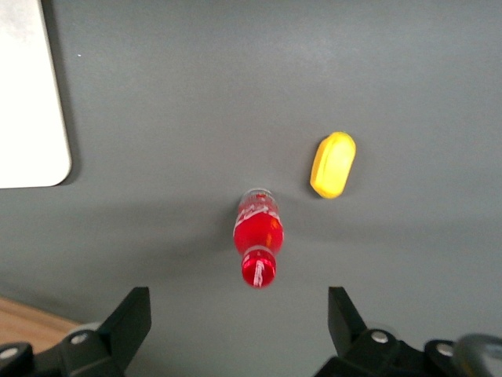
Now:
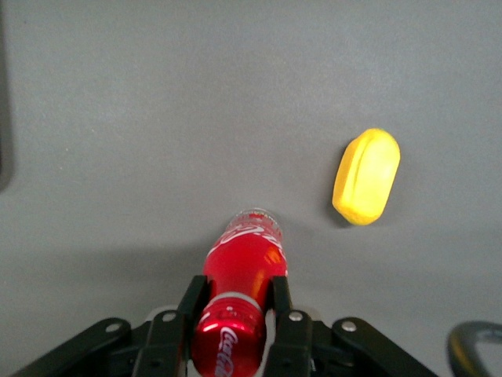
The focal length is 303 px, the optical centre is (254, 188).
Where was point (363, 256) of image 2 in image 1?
[331, 218]
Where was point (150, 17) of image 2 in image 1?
[173, 49]
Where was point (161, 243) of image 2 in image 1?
[190, 213]
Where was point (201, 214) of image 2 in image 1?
[217, 192]
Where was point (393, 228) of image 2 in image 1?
[352, 198]
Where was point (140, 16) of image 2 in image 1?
[166, 48]
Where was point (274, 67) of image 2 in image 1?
[267, 85]
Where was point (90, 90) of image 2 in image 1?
[132, 105]
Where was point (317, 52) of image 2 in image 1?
[298, 73]
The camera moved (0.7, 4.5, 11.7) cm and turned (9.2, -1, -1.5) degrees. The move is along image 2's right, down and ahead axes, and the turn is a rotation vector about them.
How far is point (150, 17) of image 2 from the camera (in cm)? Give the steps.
In image 1: (173, 49)
Lens distortion: small
With the camera's turn undone = (173, 49) rotated by (-9.2, 1, 1.5) degrees = (186, 103)
Parallax in y = 103 − 17 = 86 px
Pixels from centre = 103 − 188 = -85 px
Depth = (focal length × move down − pixels from centre × move ahead) / parallax = (303 × 4.5 − (-85) × 11.7) / 86 = (1363.5 − (-994.5)) / 86 = 2358 / 86 = 27.4 cm
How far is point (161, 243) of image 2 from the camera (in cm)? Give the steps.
In image 1: (190, 213)
Lens distortion: small
With the camera's turn undone = (190, 213) rotated by (-9.2, 1, 1.5) degrees = (193, 261)
Parallax in x = 193 − 161 = 32 px
Pixels from centre = 193 − 254 = -61 px
Depth = (focal length × move right − pixels from centre × move ahead) / parallax = (303 × 0.7 − (-61) × 11.7) / 32 = (212.1 − (-713.7)) / 32 = 925.8 / 32 = 28.9 cm
